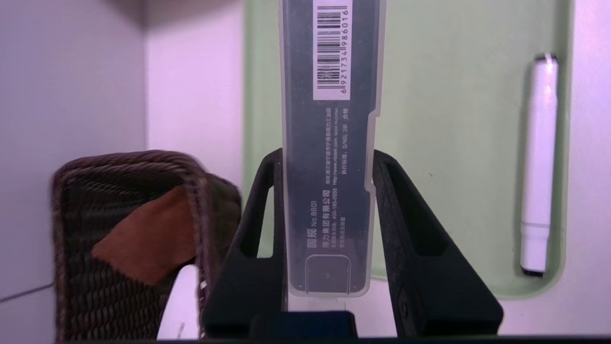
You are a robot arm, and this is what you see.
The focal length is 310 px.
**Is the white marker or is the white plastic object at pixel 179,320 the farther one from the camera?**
the white plastic object

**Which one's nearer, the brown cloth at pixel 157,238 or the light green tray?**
the light green tray

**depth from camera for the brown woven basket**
32.2 cm

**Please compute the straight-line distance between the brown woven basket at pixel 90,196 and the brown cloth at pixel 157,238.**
10.4 cm

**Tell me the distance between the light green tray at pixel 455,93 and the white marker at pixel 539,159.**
7.5 cm

